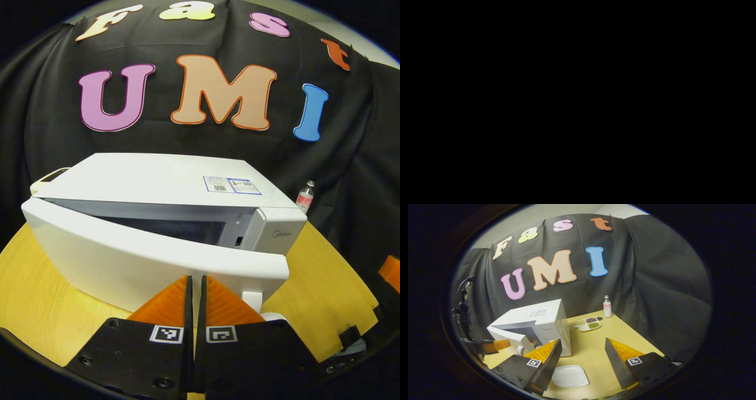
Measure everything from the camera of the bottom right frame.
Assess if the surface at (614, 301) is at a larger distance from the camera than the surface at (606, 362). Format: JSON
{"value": true}
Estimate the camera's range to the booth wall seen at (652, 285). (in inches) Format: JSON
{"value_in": 23.4}
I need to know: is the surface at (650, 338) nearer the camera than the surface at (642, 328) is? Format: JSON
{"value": true}
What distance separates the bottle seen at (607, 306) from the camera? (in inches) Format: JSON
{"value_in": 25.8}
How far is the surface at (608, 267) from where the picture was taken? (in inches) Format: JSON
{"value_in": 27.4}
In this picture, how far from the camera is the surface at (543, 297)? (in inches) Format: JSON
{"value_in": 27.8}
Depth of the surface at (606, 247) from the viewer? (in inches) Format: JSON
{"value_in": 24.2}
